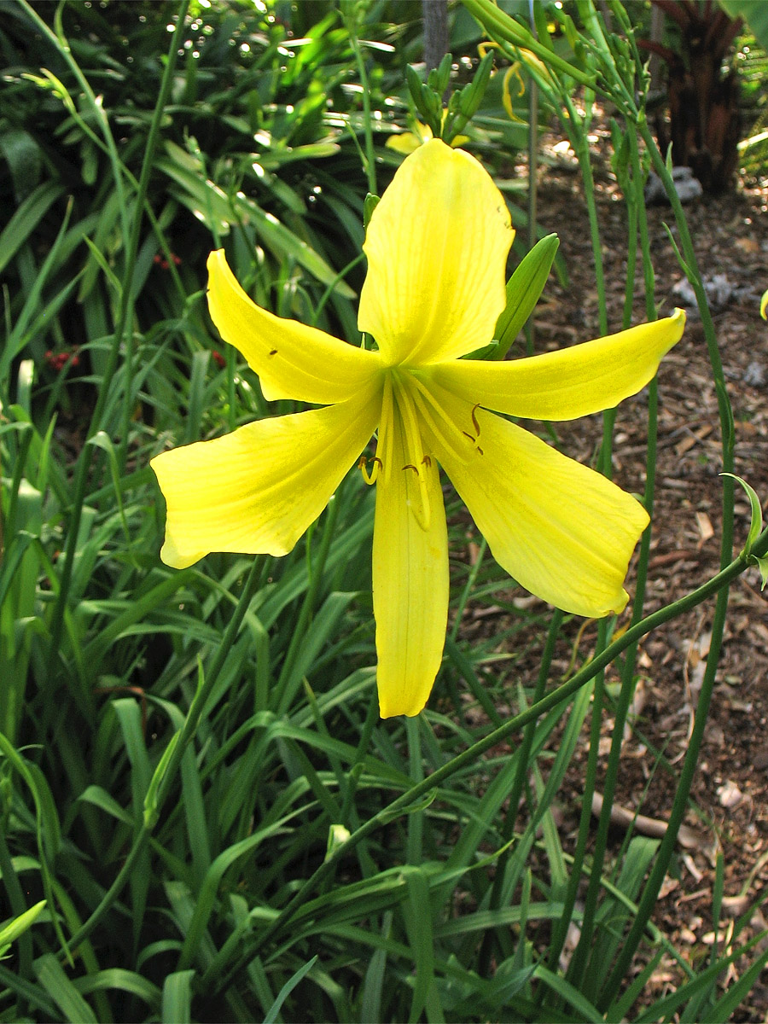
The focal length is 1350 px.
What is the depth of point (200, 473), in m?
0.262
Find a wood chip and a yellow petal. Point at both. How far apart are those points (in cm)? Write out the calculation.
Wood chip: at (644, 823), depth ~ 55.0 cm
Yellow petal: at (410, 579), depth ~ 29.9 cm
Offset in the image plane ~ 15.0 cm
Depth offset = 55.0 - 29.9 = 25.1 cm
Straight-line distance = sqrt(offset in the image plane**2 + depth offset**2) = sqrt(15.0**2 + 25.1**2) = 29.2 cm
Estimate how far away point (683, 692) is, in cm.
61.7
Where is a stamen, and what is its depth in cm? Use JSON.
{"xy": [413, 451], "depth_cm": 29.5}
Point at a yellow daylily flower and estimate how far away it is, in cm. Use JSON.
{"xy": [418, 426], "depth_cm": 30.1}
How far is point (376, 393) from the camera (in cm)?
29.7
